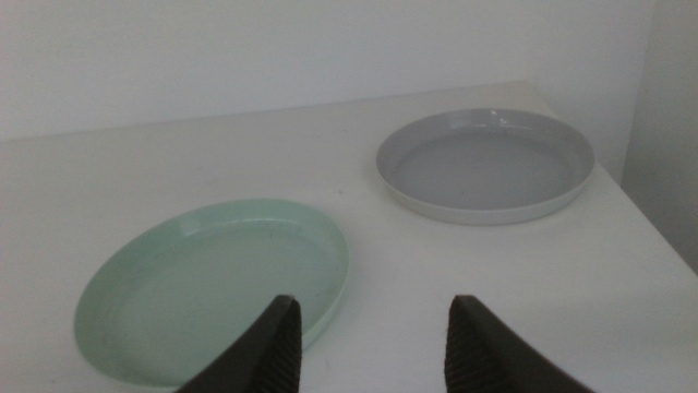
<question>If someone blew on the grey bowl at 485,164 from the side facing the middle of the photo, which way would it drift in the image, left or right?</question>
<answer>right</answer>
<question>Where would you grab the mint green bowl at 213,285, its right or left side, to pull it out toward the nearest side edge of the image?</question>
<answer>left</answer>
